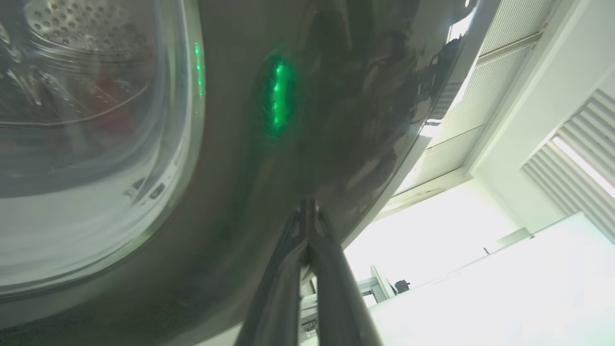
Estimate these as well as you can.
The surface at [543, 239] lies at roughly 4.1 feet from the camera.
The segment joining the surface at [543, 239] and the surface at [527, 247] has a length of 0.3 feet.
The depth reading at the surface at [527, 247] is 4.1 feet.
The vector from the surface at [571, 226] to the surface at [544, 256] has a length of 0.8 feet.
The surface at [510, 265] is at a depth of 4.1 feet.
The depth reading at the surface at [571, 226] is 4.1 feet.
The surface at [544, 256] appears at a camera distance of 4.0 feet.
